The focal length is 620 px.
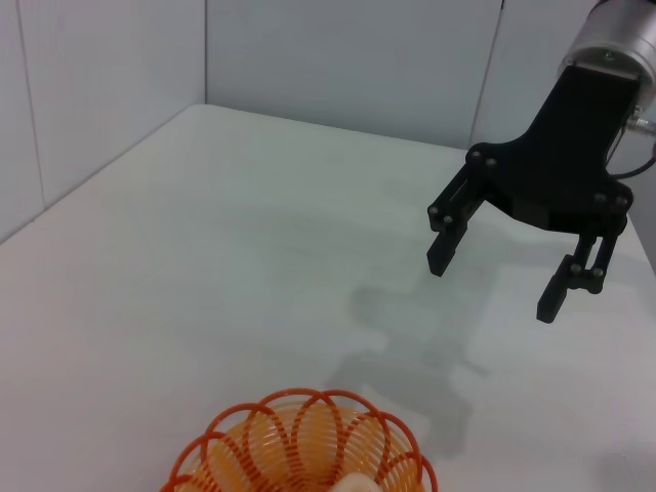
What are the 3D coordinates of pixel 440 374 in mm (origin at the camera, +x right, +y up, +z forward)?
(88, -93, 464)

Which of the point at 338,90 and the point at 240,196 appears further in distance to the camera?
the point at 338,90

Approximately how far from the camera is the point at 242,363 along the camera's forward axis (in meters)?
0.452

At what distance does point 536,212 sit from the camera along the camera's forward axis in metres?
0.344

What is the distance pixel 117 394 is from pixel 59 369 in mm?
48

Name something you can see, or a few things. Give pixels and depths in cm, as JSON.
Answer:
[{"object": "basket", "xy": [257, 432], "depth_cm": 34.9}]

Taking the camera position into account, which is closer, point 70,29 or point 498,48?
point 70,29

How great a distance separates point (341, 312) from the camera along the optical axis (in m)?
0.516

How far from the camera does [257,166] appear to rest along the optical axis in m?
0.740

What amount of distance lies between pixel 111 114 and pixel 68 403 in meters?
0.370

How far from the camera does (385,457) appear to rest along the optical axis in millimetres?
355

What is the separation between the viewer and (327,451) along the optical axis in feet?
1.181

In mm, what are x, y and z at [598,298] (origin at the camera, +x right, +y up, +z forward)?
(254, -46, 577)

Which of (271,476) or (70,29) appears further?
(70,29)

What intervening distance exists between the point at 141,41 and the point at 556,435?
58.2 centimetres

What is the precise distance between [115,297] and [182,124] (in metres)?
0.387

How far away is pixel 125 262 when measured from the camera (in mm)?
545

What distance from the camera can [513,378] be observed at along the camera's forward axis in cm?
46.8
